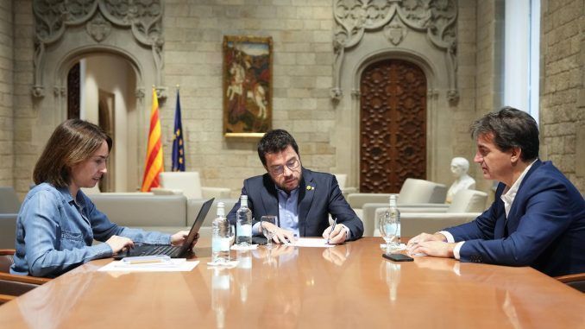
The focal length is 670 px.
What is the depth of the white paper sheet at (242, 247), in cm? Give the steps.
Endpoints: (230, 247), (257, 247)
True size ~ 12.9 cm
Apparent size = 257 - 230 = 27 px
Depth = focal length * true size / apparent size = 670 * 12.9 / 27 = 320.1 cm
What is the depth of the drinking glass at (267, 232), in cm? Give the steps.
Endpoints: (269, 215), (268, 248)
True size ~ 16.4 cm
Apparent size = sqrt((269 - 268)**2 + (248 - 215)**2) = 33 px
Depth = focal length * true size / apparent size = 670 * 16.4 / 33 = 333.0 cm
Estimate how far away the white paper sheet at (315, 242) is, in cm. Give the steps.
Endpoints: (290, 244), (334, 244)
True size ~ 21.7 cm
Apparent size = 334 - 290 = 44 px
Depth = focal length * true size / apparent size = 670 * 21.7 / 44 = 330.4 cm
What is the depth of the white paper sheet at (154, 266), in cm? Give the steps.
Endpoints: (103, 266), (197, 265)
True size ~ 36.1 cm
Apparent size = sqrt((197 - 103)**2 + (266 - 265)**2) = 94 px
Depth = focal length * true size / apparent size = 670 * 36.1 / 94 = 257.3 cm
